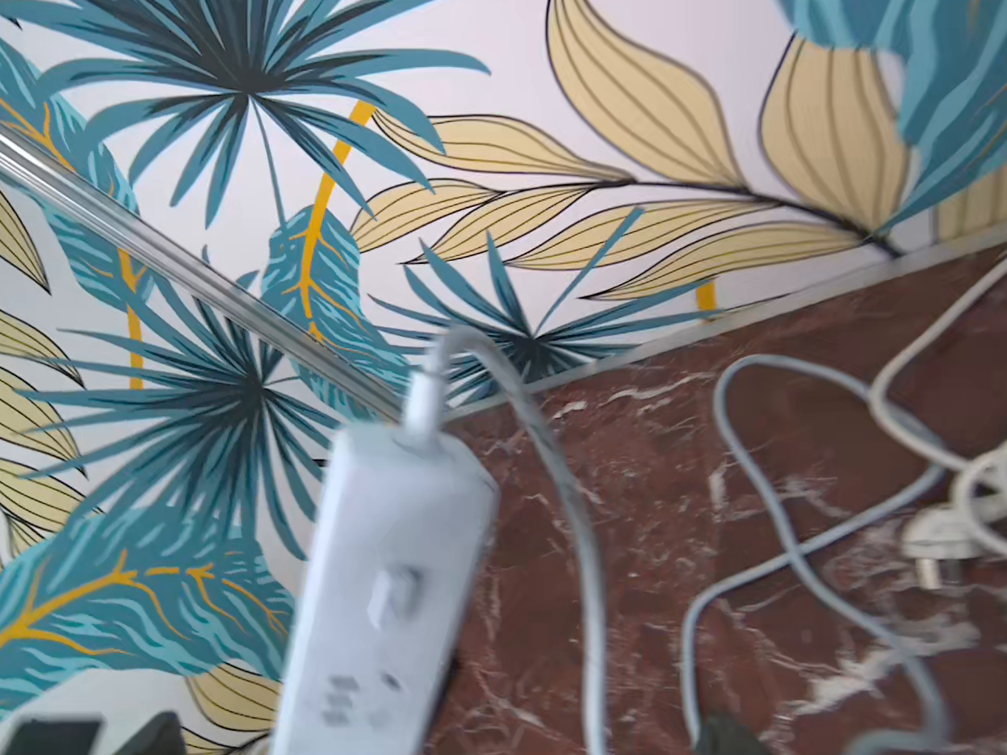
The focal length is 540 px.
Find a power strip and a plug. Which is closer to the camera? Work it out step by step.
Power strip: at (409, 501), depth ≈ 13.9 cm
Plug: at (937, 541), depth ≈ 32.9 cm
Compare the depths: 13.9 < 32.9
Closer: power strip
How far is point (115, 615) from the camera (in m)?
0.645
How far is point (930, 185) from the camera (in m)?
0.419
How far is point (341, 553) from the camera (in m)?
0.141
